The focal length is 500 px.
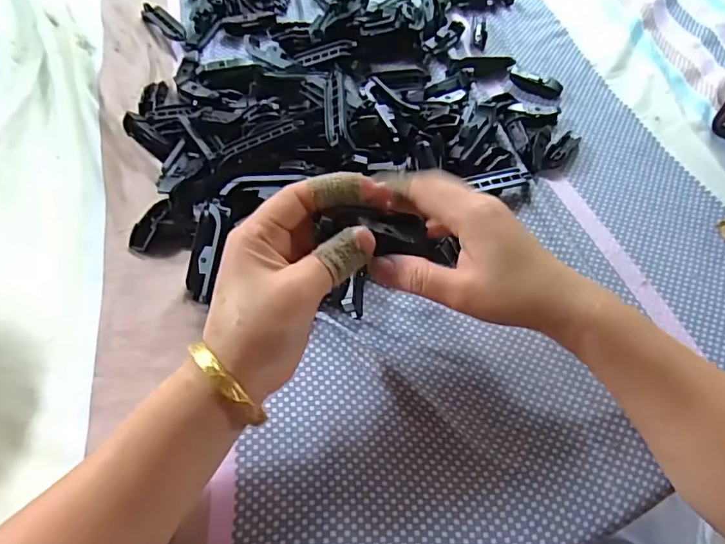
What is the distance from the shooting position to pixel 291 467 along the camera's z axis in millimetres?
303

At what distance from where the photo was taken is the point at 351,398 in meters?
0.33

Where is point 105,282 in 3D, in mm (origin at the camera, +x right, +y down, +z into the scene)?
(-177, 9, 378)

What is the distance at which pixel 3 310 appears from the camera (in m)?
0.38

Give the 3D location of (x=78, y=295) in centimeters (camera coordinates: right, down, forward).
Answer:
(-19.4, 1.7, 37.6)

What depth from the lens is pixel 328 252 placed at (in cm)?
26.2

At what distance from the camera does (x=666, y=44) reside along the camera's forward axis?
526 mm

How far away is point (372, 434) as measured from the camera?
0.31m

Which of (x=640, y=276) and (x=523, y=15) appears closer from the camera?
(x=640, y=276)

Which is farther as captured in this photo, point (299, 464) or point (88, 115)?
point (88, 115)

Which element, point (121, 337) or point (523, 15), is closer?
point (121, 337)

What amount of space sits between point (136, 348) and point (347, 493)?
0.17 metres

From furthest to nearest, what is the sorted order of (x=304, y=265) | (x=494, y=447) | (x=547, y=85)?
(x=547, y=85)
(x=494, y=447)
(x=304, y=265)

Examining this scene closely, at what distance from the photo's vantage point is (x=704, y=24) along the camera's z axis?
0.54 metres

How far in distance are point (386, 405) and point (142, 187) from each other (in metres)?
0.28

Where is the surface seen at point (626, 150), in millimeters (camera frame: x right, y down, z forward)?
(242, -110, 437)

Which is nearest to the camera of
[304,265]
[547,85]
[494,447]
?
[304,265]

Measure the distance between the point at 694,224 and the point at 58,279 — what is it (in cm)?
48.8

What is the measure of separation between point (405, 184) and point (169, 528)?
22.0 cm

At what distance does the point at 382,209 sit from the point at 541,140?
21.5 centimetres

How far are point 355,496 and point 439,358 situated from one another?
0.337 feet

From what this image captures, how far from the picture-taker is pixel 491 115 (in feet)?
1.42

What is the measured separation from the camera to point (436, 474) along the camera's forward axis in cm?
29.4
